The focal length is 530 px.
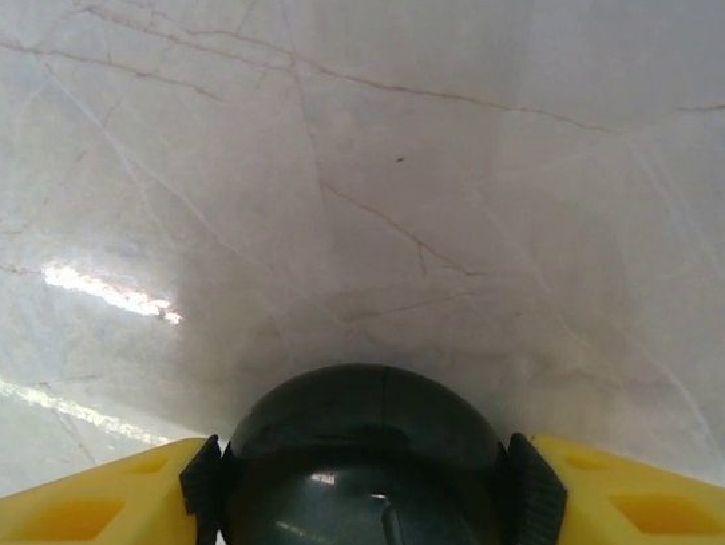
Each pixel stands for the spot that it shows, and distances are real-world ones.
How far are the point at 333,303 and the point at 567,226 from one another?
0.038 meters

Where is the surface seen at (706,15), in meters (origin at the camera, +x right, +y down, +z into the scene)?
(0.043, -0.032, 0.065)

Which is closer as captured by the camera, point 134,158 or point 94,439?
point 134,158

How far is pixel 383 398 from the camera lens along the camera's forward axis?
0.080 metres

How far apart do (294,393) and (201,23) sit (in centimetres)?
5.6

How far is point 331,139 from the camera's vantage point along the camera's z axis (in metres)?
0.075

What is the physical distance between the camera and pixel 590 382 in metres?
0.088

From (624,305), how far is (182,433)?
8.2 cm

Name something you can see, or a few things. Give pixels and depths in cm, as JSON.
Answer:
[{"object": "round black charging case", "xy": [361, 431], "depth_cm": 7.7}]

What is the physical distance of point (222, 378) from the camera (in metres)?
0.094

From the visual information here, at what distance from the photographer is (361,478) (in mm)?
76

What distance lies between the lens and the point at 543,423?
0.093 metres

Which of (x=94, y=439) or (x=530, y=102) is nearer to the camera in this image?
(x=530, y=102)

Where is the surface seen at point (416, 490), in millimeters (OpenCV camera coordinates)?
(8, 31, 76)

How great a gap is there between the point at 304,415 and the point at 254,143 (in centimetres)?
4.1

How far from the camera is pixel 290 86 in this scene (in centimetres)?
7.3

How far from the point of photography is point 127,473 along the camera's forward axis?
7.5cm
